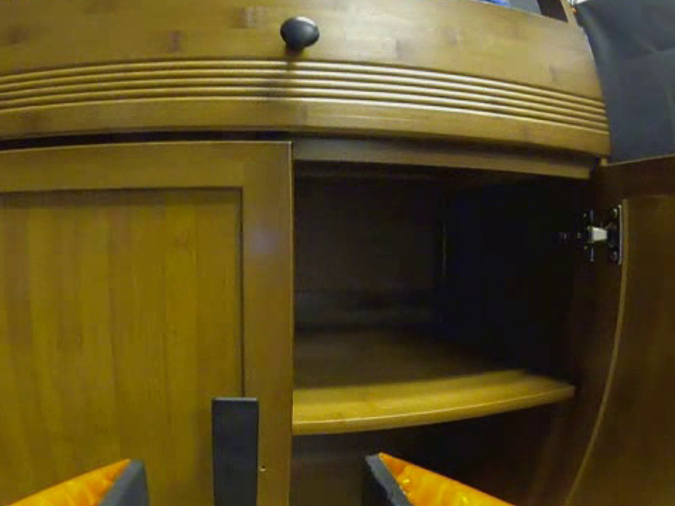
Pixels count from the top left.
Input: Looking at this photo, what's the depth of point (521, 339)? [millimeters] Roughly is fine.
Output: Maybe 450 mm.
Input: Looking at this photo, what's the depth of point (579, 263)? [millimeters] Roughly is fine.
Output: Maybe 360 mm.
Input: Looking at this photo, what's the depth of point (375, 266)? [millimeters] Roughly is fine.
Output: Maybe 689 mm.
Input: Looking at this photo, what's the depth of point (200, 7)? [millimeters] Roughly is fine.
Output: Maybe 274 mm.
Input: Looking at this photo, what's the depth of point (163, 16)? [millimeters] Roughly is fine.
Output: Maybe 268 mm.
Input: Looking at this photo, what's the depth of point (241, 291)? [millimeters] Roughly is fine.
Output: Maybe 294 mm.
